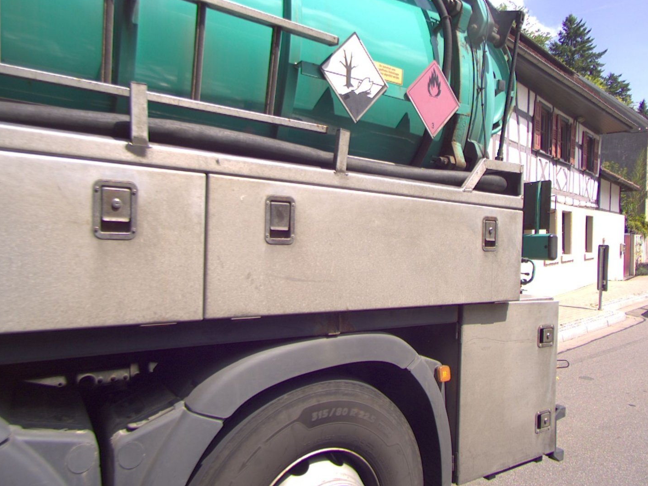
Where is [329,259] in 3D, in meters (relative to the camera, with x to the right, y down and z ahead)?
(0.02, 0.05, 1.53)

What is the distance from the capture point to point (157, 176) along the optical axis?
1371 mm

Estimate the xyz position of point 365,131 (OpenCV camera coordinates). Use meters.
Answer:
(0.19, -0.48, 2.04)

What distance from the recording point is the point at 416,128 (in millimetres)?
2227

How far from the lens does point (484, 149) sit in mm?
2457

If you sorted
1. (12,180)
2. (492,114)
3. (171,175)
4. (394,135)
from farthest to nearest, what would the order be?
1. (492,114)
2. (394,135)
3. (171,175)
4. (12,180)

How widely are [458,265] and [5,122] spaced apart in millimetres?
1508

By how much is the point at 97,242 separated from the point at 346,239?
2.60 feet

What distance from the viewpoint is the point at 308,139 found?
1.94 metres

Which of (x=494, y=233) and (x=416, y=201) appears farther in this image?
(x=494, y=233)

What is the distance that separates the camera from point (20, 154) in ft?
3.81

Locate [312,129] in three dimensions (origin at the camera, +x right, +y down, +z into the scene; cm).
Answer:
(-4, -41, 171)

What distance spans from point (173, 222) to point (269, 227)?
348mm

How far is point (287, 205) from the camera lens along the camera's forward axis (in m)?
1.26

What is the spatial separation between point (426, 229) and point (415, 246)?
73 millimetres

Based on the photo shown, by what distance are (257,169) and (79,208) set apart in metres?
0.51

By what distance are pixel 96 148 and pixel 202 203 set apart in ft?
1.48

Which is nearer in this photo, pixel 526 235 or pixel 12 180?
pixel 12 180

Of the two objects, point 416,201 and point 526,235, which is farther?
point 526,235

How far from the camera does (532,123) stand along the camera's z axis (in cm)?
265

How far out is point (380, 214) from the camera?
159 centimetres

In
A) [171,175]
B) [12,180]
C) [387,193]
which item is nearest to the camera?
[12,180]

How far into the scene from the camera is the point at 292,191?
1281 millimetres
